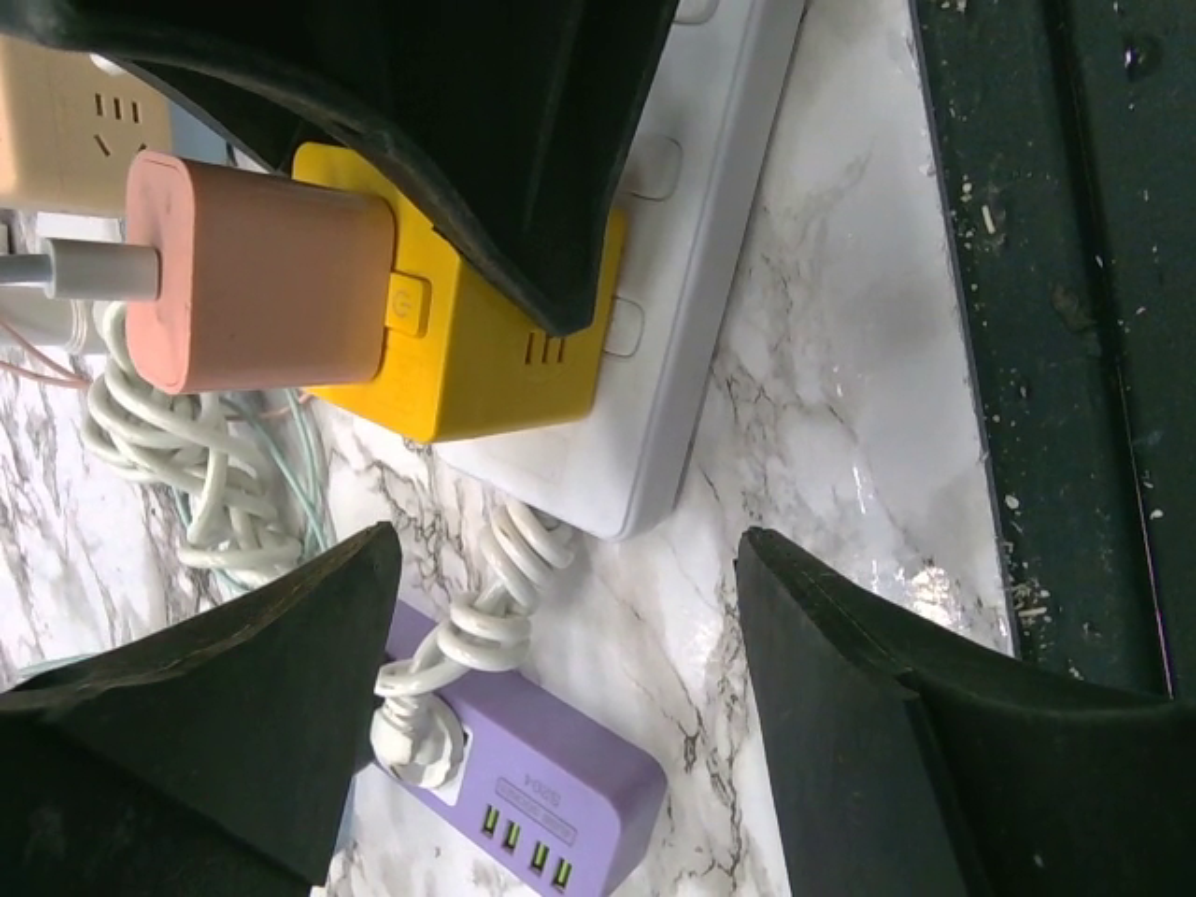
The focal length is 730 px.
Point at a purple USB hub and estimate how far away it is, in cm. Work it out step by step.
Position in the image: (557, 798)
Endpoints: (469, 746), (644, 854)
Span in pixels = sqrt((644 - 469)^2 + (854 - 746)^2) = 206 px
Physical span ≈ 7.1 cm
Depth = focal length * physical span / span in pixels = 730 * 7.1 / 206 = 25.2 cm
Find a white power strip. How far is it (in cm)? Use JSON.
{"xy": [604, 471], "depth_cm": 21.3}
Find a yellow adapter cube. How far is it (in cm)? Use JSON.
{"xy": [471, 369], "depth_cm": 16.1}
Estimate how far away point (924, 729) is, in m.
0.069
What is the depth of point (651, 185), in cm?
19.2
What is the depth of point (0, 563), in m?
0.538
